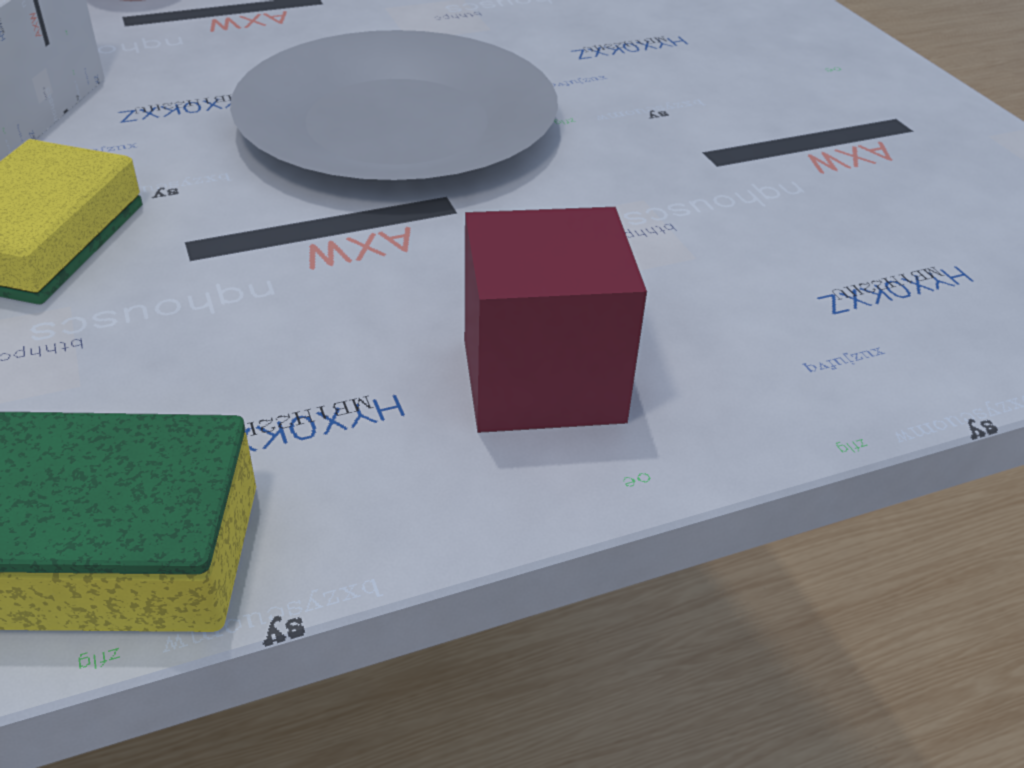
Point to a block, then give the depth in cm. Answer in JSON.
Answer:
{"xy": [551, 318], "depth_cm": 36.9}

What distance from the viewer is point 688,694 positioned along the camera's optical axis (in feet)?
3.816

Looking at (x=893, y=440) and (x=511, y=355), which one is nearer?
(x=511, y=355)

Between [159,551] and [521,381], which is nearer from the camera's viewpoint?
[159,551]

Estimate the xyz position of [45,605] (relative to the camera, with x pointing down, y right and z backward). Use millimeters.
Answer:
(68, -143, -318)

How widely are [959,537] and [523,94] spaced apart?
1.019m

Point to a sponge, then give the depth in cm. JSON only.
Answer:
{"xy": [58, 213], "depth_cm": 45.7}

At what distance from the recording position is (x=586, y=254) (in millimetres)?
383

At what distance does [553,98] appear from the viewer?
0.579m

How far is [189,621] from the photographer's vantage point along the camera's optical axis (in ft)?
1.064

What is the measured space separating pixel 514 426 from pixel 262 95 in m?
0.286

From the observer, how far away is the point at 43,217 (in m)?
0.454

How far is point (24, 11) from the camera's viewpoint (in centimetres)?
53.3

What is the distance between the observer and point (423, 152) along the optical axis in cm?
55.6

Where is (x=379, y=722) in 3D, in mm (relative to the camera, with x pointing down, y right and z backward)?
(366, -143, -1124)

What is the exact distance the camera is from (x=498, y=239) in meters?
0.388

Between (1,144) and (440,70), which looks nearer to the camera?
(1,144)

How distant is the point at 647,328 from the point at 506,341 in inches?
4.03
